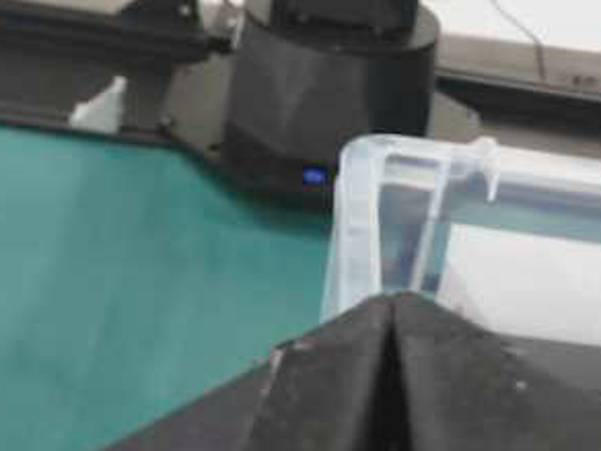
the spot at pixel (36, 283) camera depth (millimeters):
520
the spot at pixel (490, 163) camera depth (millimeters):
400
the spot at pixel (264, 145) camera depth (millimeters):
561
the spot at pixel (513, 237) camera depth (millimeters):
414
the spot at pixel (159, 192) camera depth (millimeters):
582
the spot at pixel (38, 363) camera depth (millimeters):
480
